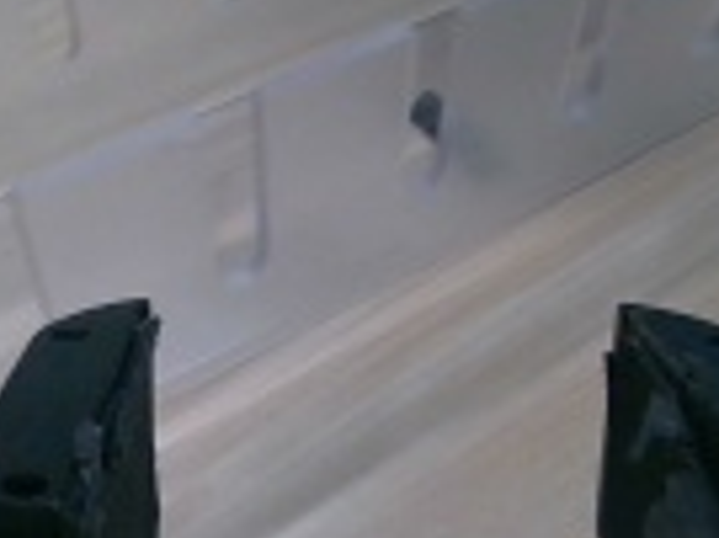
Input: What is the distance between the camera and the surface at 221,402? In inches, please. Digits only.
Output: 8.3
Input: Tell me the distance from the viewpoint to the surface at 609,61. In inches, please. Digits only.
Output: 8.9
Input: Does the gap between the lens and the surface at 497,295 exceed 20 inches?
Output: No.
